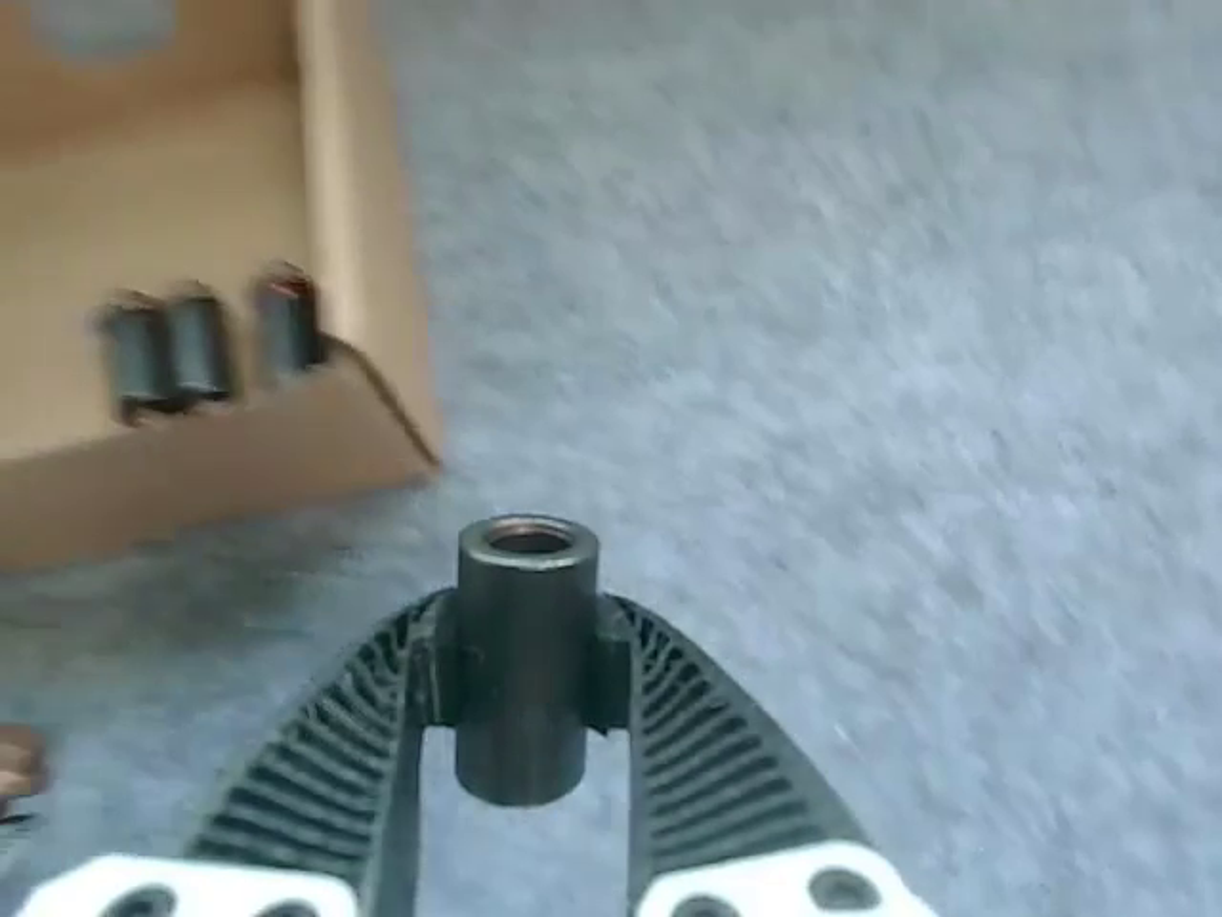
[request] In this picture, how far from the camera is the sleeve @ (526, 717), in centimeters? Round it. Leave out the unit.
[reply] 12
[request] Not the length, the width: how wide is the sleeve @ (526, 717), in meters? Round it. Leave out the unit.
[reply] 0.02
